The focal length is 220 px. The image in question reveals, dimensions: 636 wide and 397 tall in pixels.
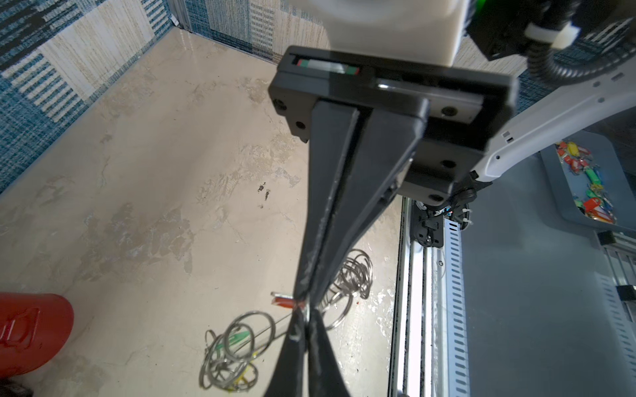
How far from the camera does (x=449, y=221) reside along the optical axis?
0.513m

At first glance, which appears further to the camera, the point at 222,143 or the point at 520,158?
the point at 222,143

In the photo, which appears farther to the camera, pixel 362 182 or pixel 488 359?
pixel 488 359

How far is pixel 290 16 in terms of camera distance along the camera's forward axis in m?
0.589

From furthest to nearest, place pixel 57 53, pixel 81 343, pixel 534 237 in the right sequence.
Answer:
pixel 534 237, pixel 57 53, pixel 81 343

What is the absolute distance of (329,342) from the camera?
0.075 meters

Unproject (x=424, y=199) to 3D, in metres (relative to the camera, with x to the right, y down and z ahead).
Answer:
(0.072, 0.004, 0.134)

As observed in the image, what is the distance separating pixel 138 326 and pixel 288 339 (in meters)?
0.385

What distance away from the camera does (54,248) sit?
0.359 m

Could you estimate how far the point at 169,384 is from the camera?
31.5 centimetres

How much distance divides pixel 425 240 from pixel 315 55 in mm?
471

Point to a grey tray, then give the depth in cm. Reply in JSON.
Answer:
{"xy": [564, 205], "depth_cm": 56.8}

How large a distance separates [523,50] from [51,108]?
0.700 metres

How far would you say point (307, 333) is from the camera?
0.080 m

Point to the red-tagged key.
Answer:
(284, 301)

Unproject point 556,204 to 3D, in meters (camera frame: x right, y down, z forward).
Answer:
(0.662, 0.033, 0.586)

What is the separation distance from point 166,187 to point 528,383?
2.433 ft

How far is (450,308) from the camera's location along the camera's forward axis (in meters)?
0.429

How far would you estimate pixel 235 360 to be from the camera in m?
0.338
